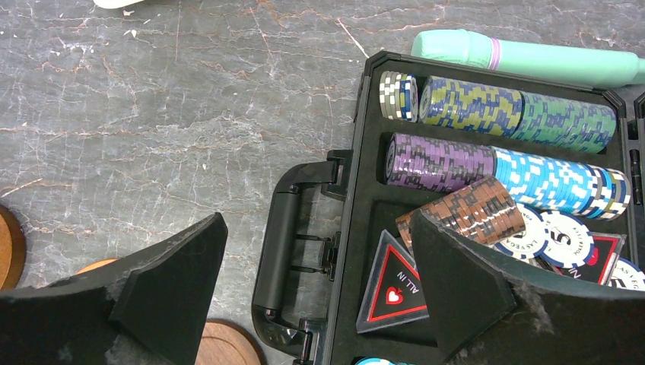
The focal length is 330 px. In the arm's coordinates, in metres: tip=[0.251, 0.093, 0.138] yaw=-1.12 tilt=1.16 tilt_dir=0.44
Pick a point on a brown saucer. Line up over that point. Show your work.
Brown saucer: pixel (227, 347)
Spot straight below the gripper: (314, 244)
Error right in the picture ~ -0.066 m
Error up in the picture ~ -0.078 m
Picture right, in the arm's axes = (cos(yaw), sin(yaw)) = (cos(-1.12), sin(-1.12)) = (0.436, -0.900)
Picture up, in the arm's axes = (-sin(yaw), cos(yaw)) = (0.900, 0.436)
Move = error right * picture right + error up * picture up = -0.066 * (0.436, -0.900) + (-0.078) * (0.900, 0.436) = (-0.099, 0.025) m
Target = tip + move = (0.251, 0.093) + (-0.099, 0.025) = (0.152, 0.118) m
Length of the move = sqrt((-0.099)**2 + 0.025**2) = 0.102 m
Lined up already (within 0.02 m)? 0.102 >= 0.02, so no
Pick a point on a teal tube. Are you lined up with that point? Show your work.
Teal tube: pixel (570, 65)
Spot straight below the gripper: (314, 244)
Error right in the picture ~ 0.226 m
Error up in the picture ~ 0.157 m
Picture right, in the arm's axes = (cos(yaw), sin(yaw)) = (cos(-1.12), sin(-1.12)) = (0.436, -0.900)
Picture up, in the arm's axes = (-sin(yaw), cos(yaw)) = (0.900, 0.436)
Move = error right * picture right + error up * picture up = 0.226 * (0.436, -0.900) + 0.157 * (0.900, 0.436) = (0.240, -0.135) m
Target = tip + move = (0.251, 0.093) + (0.240, -0.135) = (0.491, -0.042) m
Length of the move = sqrt(0.240**2 + (-0.135)**2) = 0.275 m
Lined up (within 0.02 m)? 0.275 >= 0.02, so no
